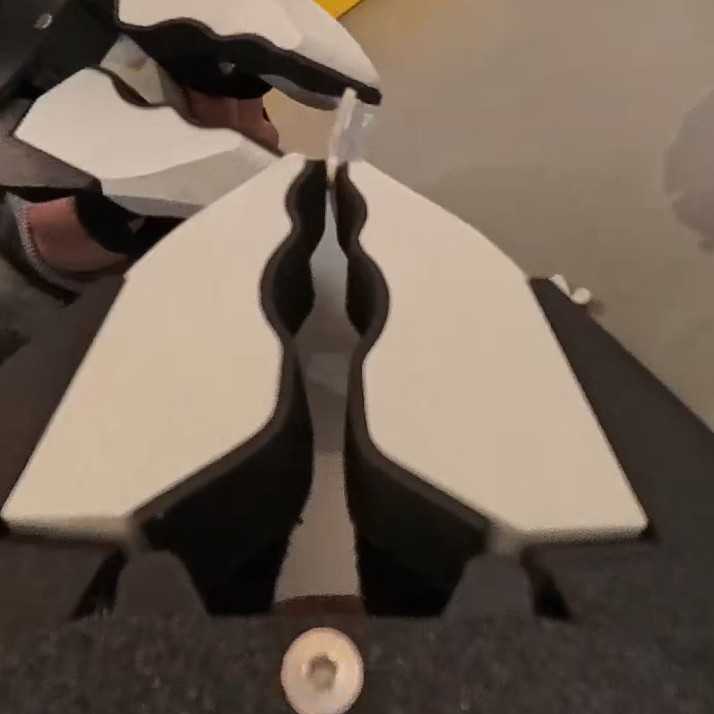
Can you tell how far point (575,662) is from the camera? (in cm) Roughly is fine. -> 6 centimetres
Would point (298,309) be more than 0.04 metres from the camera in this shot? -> yes
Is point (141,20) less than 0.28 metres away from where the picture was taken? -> yes
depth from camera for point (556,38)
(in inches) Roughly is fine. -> 12 inches
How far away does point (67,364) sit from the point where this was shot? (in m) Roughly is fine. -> 0.08 metres
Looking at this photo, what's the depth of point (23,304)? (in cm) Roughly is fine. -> 29 centimetres
